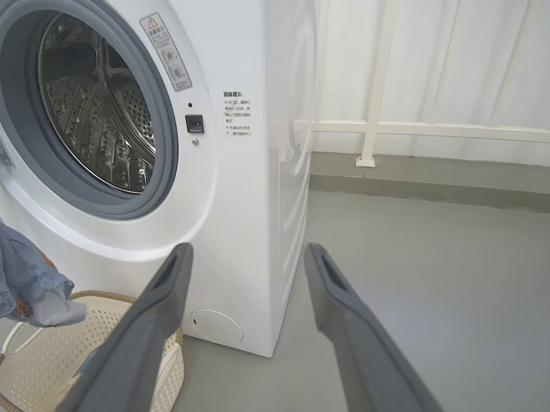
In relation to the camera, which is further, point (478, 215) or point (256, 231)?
point (478, 215)

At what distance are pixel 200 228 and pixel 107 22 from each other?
0.861ft

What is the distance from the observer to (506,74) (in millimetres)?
908

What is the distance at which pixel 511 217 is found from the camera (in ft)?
3.17

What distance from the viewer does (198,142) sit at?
33.4 centimetres

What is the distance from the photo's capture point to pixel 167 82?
303 millimetres

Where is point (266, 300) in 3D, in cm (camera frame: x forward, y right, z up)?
(42.6, -1.4, -14.0)

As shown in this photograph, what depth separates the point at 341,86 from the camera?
1.06m

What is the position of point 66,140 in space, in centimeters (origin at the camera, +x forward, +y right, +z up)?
(48.4, -38.9, 12.3)

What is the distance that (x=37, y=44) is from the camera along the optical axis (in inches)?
14.87

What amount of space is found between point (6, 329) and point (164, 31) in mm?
740

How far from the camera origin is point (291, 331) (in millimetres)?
591

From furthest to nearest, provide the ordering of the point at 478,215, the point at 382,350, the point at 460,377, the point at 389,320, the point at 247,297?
the point at 478,215
the point at 389,320
the point at 460,377
the point at 247,297
the point at 382,350

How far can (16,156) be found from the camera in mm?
417

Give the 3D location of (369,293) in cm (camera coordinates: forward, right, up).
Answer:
(68.4, 21.2, -20.1)

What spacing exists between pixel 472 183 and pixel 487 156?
0.22 metres

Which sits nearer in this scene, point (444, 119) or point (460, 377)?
point (460, 377)

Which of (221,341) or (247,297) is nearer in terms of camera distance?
(247,297)

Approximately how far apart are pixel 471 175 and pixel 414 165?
7.13 inches

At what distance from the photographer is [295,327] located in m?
0.60

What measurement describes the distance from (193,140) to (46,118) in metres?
0.33

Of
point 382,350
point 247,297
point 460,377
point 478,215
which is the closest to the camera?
point 382,350

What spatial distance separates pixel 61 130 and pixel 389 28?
0.94 meters
